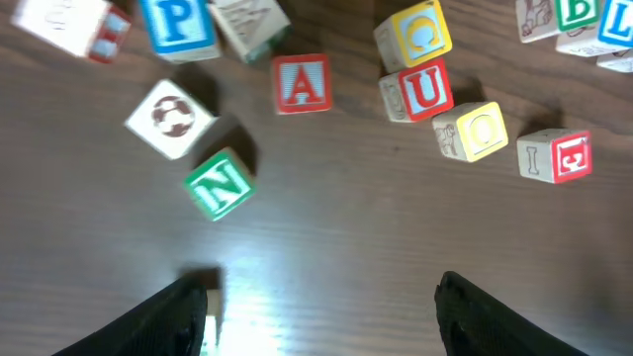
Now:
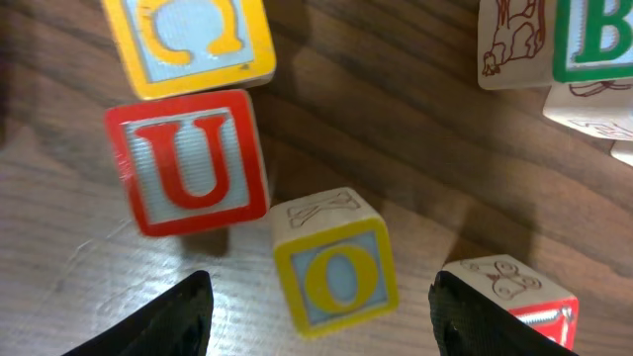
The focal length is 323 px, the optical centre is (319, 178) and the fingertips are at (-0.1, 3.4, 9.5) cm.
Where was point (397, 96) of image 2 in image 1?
[482, 54]
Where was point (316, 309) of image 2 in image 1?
[475, 147]
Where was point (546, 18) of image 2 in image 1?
[551, 5]
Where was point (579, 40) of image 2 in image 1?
[567, 11]
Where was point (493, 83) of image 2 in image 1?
[528, 39]
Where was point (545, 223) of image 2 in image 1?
[567, 109]
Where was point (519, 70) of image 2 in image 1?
[541, 30]
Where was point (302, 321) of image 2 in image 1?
[470, 153]
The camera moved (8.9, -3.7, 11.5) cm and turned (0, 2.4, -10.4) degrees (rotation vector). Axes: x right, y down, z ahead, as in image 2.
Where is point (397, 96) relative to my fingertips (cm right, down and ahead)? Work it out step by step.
In image 1: (482, 54)
Lens distortion: small
Corrected for the turn = (482, 54) rotated by (0, -2.4, 10.4) degrees = (485, 86)
Parallax in x = 485 - 397 = 88 px
Pixels from centre = 485 - 319 = 166 px
Depth = (focal length * move right - pixels from centre * move ahead) / parallax = (323 * 8.9 - 166 * 11.5) / 88 = (2874.7 - 1909) / 88 = 965.7 / 88 = 11.0 cm
Right of the camera = (x - centre x) * depth / focal length = (397 - 319) * 11.0 / 323 = 2.7 cm
Down from the camera = (y - centre y) * depth / focal length = (96 - 178) * 11.0 / 323 = -2.8 cm
Offset = (right, down, depth) - fingertips = (2.7, -2.8, 11.0) - (-0.1, 3.4, 9.5) = (2.8, -6.2, 1.5) cm
Would the fingertips close on that exact spot? no
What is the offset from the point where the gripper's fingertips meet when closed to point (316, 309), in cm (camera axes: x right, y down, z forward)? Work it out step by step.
In image 1: (475, 147)
Lens distortion: small
Corrected for the turn = (475, 147) rotated by (0, -2.4, 10.4) degrees = (462, 175)
Parallax in x = 462 - 316 = 146 px
Pixels from centre = 462 - 319 = 143 px
Depth = (focal length * move right - pixels from centre * move ahead) / parallax = (323 * 8.9 - 143 * 11.5) / 146 = (2874.7 - 1644.5) / 146 = 1230.2 / 146 = 8.4 cm
Right of the camera = (x - centre x) * depth / focal length = (316 - 319) * 8.4 / 323 = -0.1 cm
Down from the camera = (y - centre y) * depth / focal length = (309 - 178) * 8.4 / 323 = 3.4 cm
Offset = (right, down, depth) - fingertips = (-0.1, 3.4, 8.4) - (-0.1, 3.4, 9.5) = (0.0, 0.0, -1.1) cm
Would the fingertips close on that exact spot? yes
